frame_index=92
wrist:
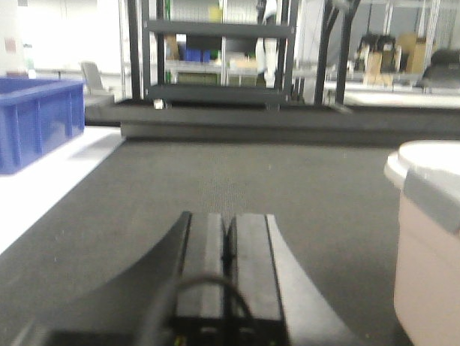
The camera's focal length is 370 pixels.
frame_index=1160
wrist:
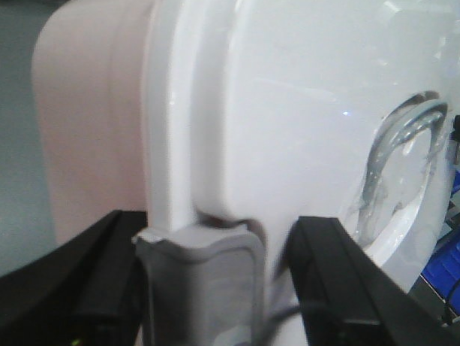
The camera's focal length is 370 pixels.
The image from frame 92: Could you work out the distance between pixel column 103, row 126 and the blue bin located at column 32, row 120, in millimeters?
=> My estimate is 339 mm.
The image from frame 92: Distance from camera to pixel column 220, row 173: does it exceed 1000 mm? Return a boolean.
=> False
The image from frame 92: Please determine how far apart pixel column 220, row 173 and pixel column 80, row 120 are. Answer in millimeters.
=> 485 mm or so.
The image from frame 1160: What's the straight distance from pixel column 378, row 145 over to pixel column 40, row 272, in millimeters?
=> Best guess: 139 mm.
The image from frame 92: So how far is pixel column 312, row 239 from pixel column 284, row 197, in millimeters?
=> ~149 mm
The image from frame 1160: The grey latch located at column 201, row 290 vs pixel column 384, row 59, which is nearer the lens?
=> Going with the grey latch located at column 201, row 290.
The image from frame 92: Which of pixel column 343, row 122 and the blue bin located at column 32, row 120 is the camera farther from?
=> Pixel column 343, row 122 is the more distant one.
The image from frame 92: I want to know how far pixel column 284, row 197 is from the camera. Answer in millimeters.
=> Its depth is about 631 mm.
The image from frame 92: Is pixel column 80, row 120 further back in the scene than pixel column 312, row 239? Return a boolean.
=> True
